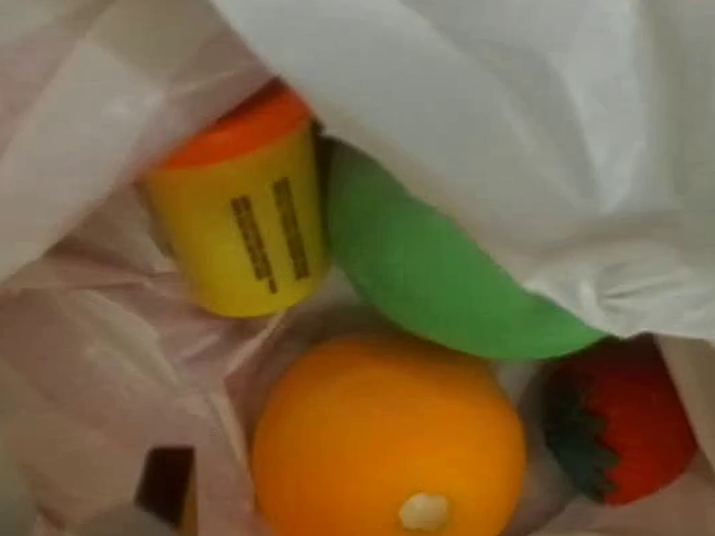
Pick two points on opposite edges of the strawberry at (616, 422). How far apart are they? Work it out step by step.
Actual span ≈ 4.1 cm
Edge pixels: (549, 451), (678, 397)
Span in pixels = √((678 - 549)² + (451 - 397)²) = 140 px
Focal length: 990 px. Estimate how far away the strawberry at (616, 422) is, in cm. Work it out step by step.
Depth = focal length · actual span / span in pixels = 990 · 4.1 / 140 = 29.0 cm
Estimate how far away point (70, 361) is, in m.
0.275
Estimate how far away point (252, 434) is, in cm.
29.3
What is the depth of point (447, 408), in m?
0.251
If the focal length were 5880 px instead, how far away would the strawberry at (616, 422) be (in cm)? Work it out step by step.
Depth = focal length · actual span / span in pixels = 5880 · 4.1 / 140 = 172.2 cm
